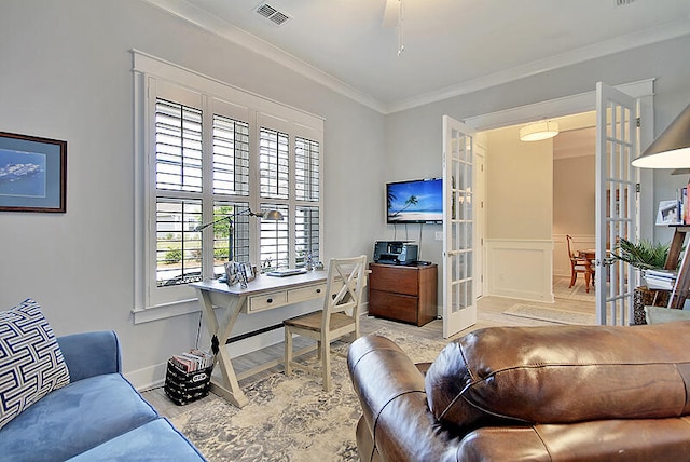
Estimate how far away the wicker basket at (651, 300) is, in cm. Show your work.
Endpoints: (645, 285), (645, 324)
Actual size ≈ 27.7 cm
Size in pixels = 324 - 285 = 39 px
Focal length ≈ 340 px
Depth = focal length * actual size / size in pixels = 340 * 27.7 / 39 = 241.5 cm
